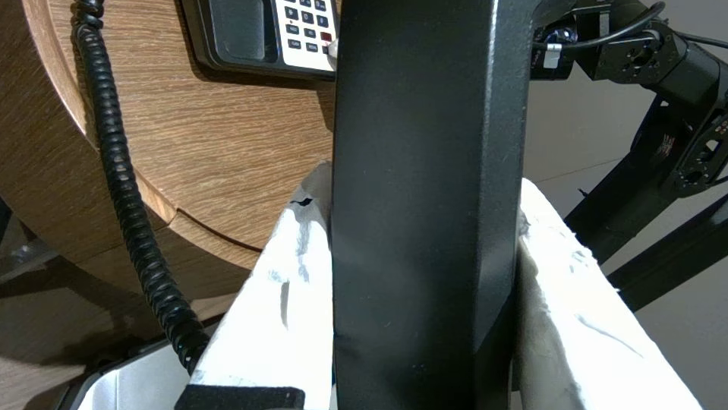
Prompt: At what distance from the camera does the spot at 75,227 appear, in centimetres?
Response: The spot at 75,227 sits about 35.9 centimetres away.

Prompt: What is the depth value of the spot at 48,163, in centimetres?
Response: Estimated at 32.2 centimetres.

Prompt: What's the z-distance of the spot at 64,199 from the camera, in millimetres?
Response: I'd estimate 338 millimetres.

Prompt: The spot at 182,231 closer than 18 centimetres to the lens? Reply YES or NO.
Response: NO

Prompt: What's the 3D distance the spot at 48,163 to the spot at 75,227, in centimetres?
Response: Roughly 5.7 centimetres.

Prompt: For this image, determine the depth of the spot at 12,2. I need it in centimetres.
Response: Roughly 28.6 centimetres from the viewpoint.

